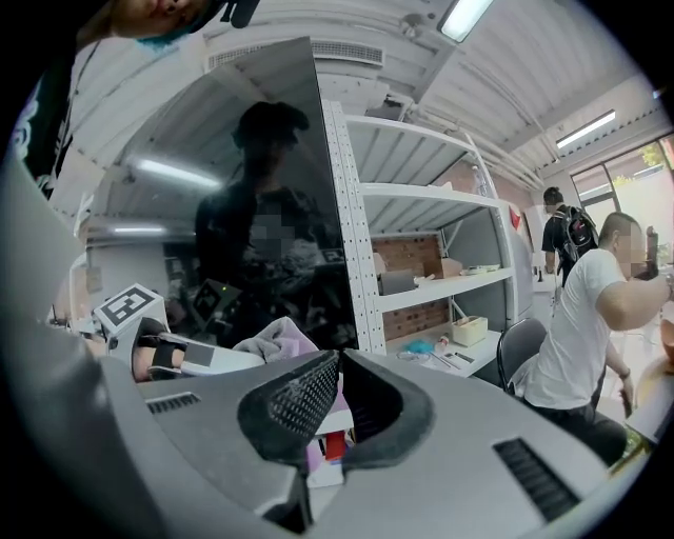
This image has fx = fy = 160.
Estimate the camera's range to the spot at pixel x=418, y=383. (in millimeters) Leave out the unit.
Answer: 58
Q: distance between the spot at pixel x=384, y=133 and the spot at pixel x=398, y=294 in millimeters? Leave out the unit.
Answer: 852
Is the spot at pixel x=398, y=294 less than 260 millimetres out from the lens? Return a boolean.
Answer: False
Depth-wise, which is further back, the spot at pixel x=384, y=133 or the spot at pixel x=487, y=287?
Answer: spot at pixel x=487, y=287
